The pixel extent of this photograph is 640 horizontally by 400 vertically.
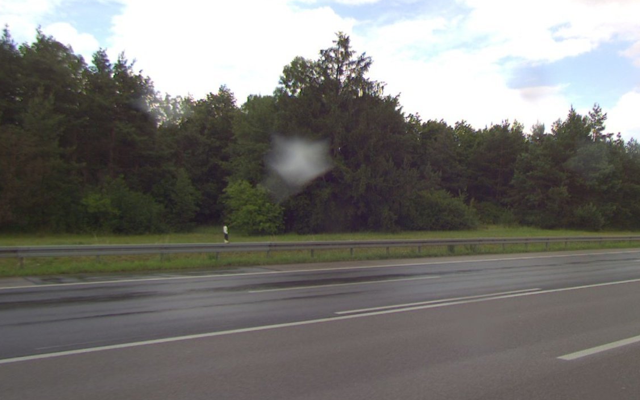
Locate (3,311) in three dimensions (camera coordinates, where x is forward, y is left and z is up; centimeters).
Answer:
(965, 519, -177)

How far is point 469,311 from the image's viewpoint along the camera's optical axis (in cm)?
933

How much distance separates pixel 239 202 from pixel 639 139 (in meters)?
49.7

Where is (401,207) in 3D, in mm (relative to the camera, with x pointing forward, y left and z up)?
(38272, -5628, -467)

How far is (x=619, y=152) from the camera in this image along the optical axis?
199 ft

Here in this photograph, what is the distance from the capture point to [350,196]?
132 ft

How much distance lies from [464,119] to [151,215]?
45499 millimetres

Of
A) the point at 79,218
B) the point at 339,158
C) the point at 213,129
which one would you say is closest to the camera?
the point at 79,218

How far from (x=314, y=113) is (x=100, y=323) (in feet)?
102

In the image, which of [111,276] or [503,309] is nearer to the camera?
[503,309]

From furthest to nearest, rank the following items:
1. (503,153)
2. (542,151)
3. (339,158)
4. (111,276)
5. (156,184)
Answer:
(503,153)
(542,151)
(156,184)
(339,158)
(111,276)

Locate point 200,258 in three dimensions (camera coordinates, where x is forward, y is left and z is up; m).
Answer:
(19.68, 4.06, -1.93)

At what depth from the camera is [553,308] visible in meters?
9.55

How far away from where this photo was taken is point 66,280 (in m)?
14.7

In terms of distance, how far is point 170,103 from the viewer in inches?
2083

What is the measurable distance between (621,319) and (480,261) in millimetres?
12640

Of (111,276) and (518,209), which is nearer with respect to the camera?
(111,276)

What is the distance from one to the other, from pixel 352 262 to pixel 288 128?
61.1 feet

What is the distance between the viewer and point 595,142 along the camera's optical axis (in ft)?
169

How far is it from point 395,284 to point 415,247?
42.1 feet

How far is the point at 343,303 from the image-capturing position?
10278mm

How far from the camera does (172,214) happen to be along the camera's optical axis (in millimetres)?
37782
